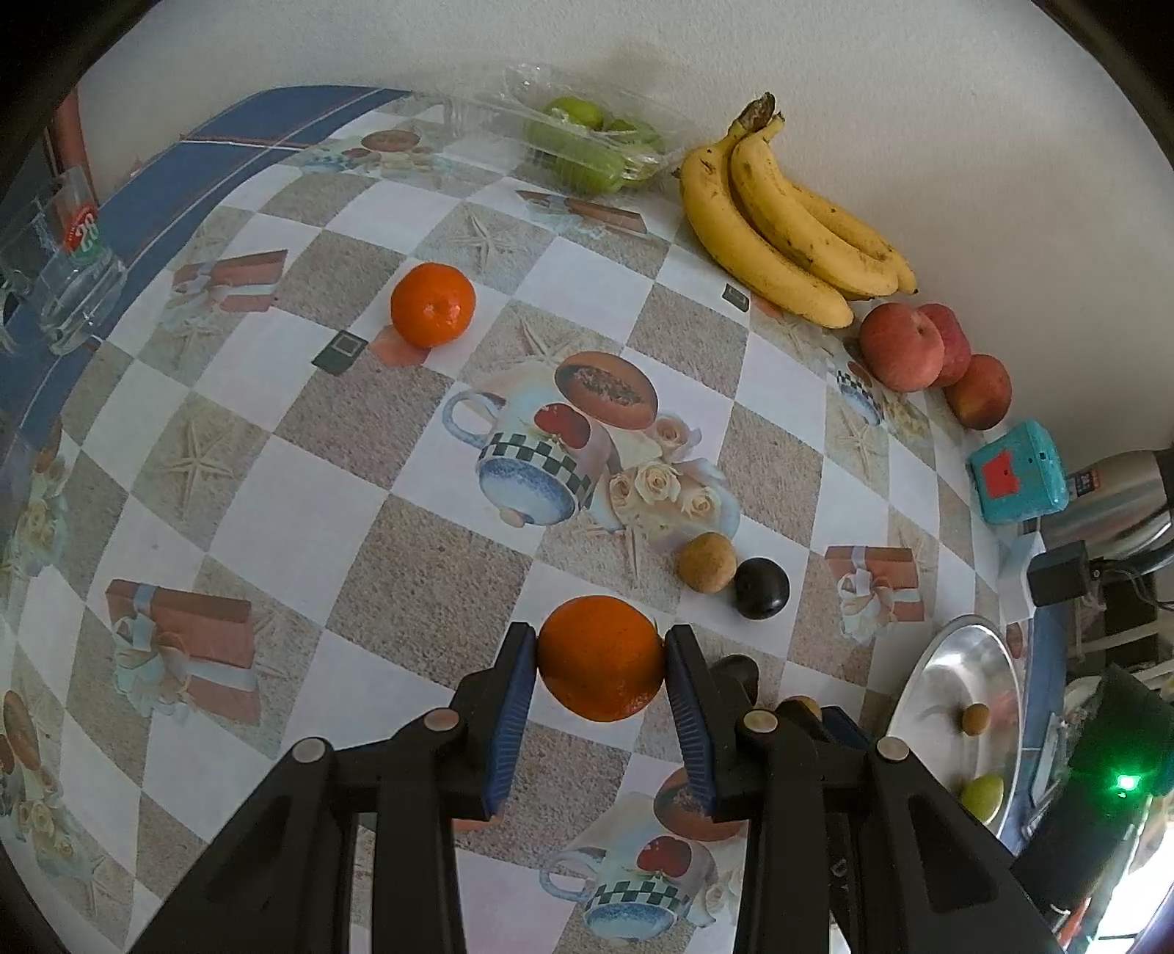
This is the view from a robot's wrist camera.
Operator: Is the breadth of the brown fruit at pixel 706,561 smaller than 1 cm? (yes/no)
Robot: no
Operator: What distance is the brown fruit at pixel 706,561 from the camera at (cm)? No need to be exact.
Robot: around 19 cm
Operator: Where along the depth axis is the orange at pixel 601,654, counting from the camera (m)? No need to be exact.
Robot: around 0.11 m
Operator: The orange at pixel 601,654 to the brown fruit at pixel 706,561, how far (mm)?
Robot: around 90 mm
